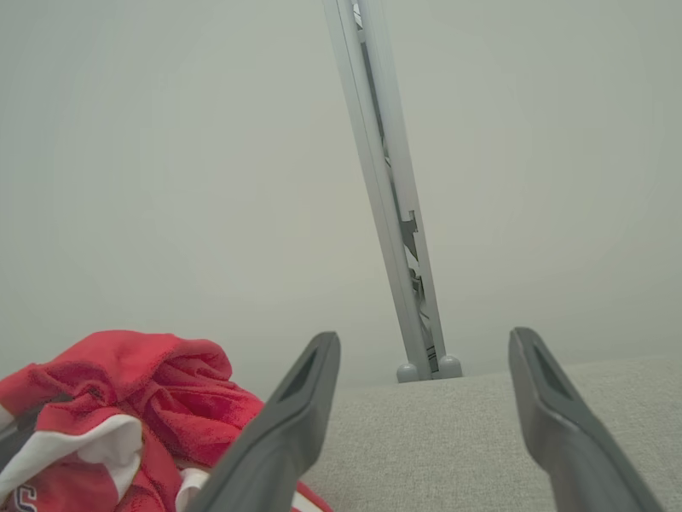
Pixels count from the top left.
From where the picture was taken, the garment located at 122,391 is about 21.4 cm away.
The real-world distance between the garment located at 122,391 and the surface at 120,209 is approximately 61.5 cm.
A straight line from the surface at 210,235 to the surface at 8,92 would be 36.6 cm long.
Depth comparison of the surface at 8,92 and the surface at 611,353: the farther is the surface at 8,92.
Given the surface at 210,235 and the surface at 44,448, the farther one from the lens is the surface at 210,235.
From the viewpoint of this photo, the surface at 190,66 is 66.9 cm away.
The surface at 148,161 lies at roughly 72.5 cm from the camera.
